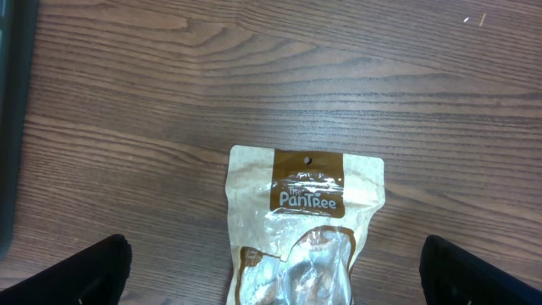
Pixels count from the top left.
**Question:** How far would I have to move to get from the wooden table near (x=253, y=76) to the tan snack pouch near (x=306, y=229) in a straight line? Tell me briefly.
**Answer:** 15.5 cm

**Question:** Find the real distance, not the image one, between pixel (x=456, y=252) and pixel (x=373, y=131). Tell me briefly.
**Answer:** Straight line: 21.4 cm.

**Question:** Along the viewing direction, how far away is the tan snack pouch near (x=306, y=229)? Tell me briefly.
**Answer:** Looks like 25.5 cm.

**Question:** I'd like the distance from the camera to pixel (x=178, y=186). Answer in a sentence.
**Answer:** The camera is 27.7 cm from pixel (x=178, y=186).

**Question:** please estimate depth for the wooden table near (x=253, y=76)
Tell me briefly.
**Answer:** Approximately 27.2 cm.

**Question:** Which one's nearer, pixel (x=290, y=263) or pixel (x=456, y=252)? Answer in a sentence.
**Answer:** The closer one is pixel (x=456, y=252).

